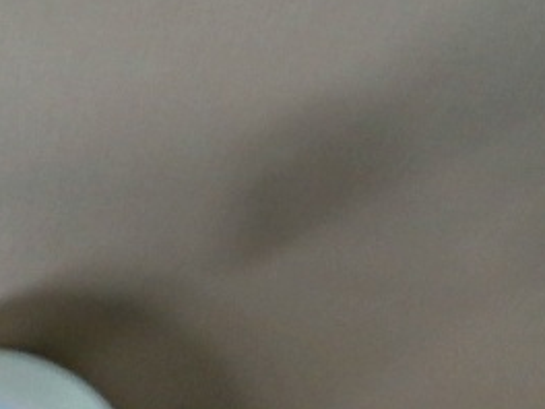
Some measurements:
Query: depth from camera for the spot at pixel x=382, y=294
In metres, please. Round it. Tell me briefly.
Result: Approximately 0.26m.
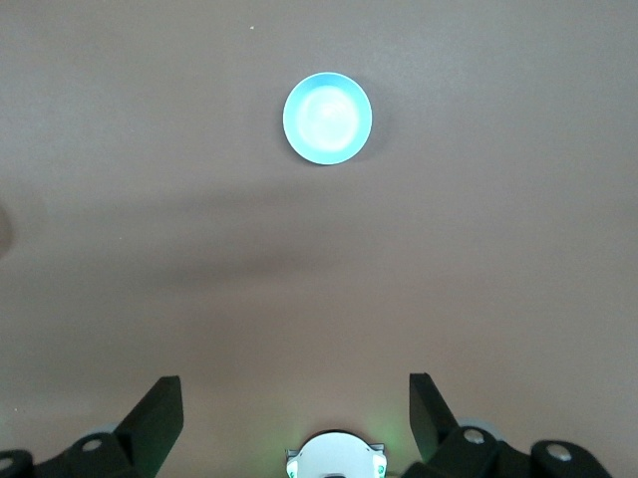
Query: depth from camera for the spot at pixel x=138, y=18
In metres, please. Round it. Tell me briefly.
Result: Approximately 0.53m.
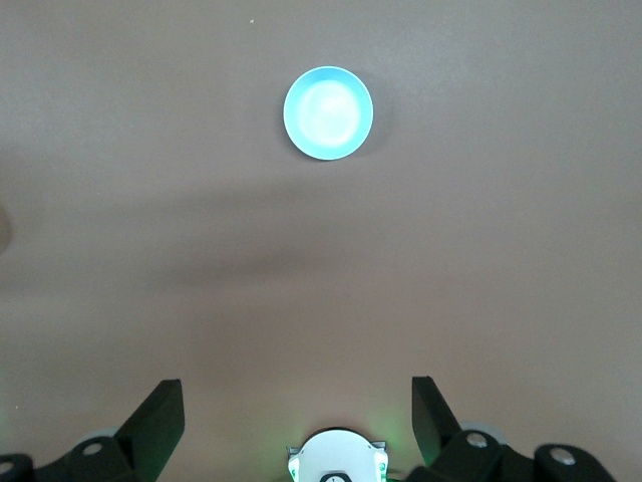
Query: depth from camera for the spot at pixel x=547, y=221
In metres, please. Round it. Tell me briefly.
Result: Approximately 0.59m.
